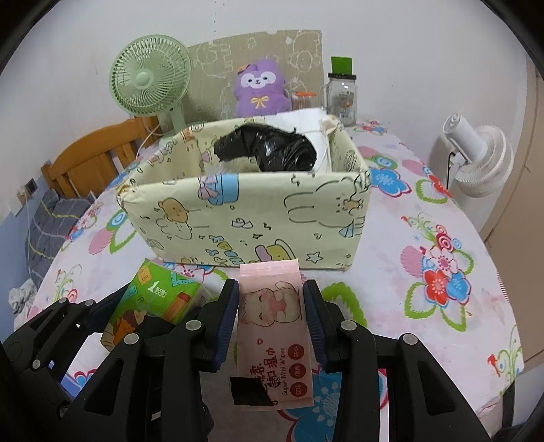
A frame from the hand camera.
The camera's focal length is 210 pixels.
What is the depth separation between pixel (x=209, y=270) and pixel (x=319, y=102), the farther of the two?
33.2 cm, approximately.
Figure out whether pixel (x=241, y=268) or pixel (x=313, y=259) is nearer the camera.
That's pixel (x=241, y=268).
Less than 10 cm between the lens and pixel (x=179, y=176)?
No.
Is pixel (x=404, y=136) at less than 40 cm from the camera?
No.
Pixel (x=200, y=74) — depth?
Looks like 49.3 cm.
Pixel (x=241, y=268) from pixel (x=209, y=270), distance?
Roughly 7.7 cm in a straight line.
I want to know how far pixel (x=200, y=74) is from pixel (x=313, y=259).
Roughly 66.4 cm in a straight line.
